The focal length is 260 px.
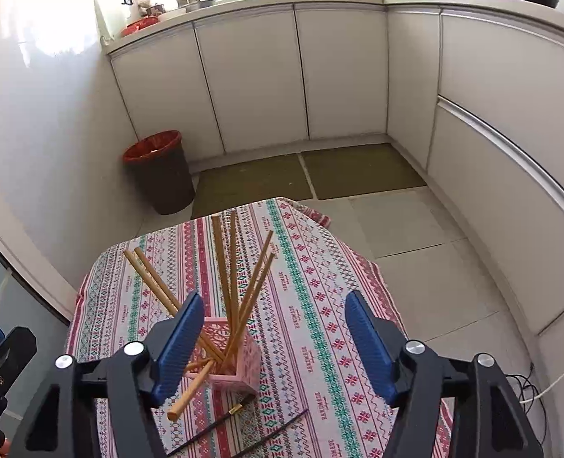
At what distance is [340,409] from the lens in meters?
0.273

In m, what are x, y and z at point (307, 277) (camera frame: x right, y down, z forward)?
(0.043, 0.083, 0.435)

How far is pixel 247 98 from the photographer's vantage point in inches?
40.01

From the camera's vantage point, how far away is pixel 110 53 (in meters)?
0.738

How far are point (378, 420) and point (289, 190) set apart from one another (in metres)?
0.915

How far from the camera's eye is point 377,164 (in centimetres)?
113.2

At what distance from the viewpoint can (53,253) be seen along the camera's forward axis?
492mm

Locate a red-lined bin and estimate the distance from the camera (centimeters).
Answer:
[162,172], 91.9 centimeters

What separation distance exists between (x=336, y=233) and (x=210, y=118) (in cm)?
73.9

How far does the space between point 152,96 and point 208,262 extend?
89.6cm

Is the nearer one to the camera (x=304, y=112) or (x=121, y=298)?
(x=121, y=298)

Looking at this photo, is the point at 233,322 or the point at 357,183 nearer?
the point at 233,322

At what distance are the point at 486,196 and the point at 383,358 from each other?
2.536 feet

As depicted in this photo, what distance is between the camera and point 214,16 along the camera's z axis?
74.0 cm

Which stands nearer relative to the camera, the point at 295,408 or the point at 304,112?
the point at 295,408

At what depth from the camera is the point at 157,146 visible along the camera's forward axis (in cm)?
102.7

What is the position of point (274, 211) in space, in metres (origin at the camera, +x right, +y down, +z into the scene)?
(-0.016, -0.037, 0.557)

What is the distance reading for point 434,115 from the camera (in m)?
0.748
